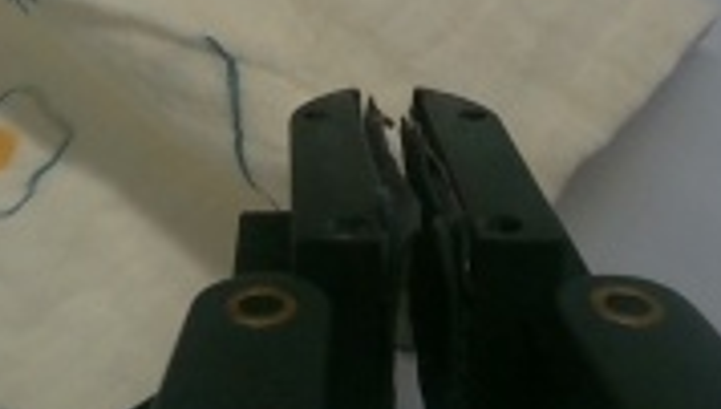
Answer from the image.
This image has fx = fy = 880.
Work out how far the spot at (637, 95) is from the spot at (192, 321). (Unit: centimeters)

10.9 centimeters.

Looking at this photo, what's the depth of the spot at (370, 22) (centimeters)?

16.8 centimeters.

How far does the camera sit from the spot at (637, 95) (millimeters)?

156 millimeters.

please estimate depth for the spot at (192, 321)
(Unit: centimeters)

7.2 centimeters.

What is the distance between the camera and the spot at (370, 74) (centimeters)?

16.4 centimeters.

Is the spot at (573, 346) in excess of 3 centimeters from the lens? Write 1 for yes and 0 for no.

1

